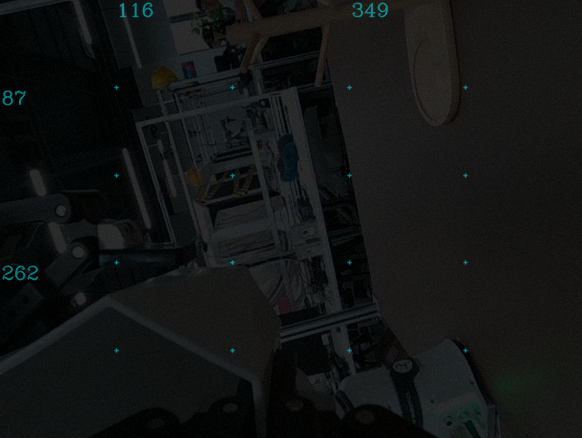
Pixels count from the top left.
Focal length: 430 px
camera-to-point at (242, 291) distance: 17.6 centimetres
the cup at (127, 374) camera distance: 17.1 centimetres
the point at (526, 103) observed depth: 45.4 centimetres
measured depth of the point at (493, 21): 47.7 centimetres
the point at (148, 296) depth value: 15.0 centimetres
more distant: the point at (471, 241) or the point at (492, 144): the point at (471, 241)
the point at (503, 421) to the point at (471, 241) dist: 31.6 centimetres
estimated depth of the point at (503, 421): 70.2 centimetres
